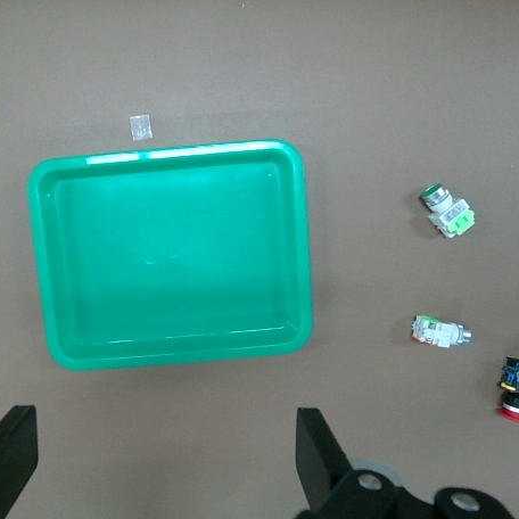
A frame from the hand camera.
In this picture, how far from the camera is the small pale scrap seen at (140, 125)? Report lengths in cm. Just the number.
54.9
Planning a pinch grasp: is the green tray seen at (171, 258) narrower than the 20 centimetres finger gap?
No
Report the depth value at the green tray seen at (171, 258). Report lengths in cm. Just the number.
57.2
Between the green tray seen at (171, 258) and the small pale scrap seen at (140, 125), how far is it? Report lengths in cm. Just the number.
17.2
